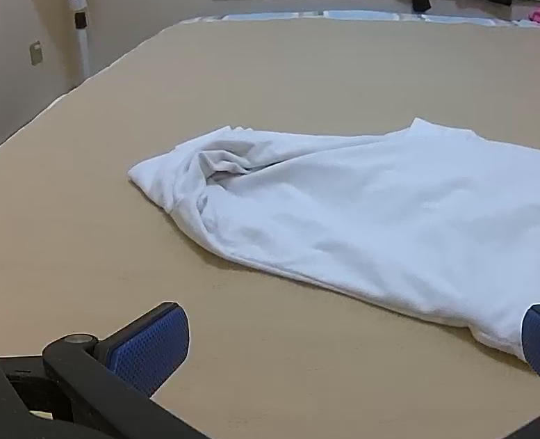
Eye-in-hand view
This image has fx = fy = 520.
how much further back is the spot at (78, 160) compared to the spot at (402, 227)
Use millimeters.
221
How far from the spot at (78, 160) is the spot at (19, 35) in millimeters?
1616
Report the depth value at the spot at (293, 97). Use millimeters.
875
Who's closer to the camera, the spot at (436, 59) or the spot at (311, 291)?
spot at (311, 291)
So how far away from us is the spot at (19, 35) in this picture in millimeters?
1936
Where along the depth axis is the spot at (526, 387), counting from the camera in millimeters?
327
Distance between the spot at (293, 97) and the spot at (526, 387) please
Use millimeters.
656
